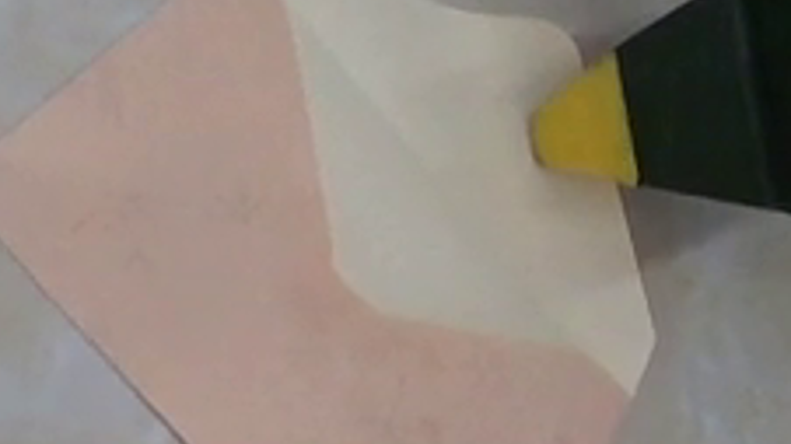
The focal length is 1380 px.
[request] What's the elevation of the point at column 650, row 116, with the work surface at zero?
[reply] 0.04 metres
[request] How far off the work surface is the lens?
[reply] 0.25 metres
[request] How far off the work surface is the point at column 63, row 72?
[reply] 0.00 metres
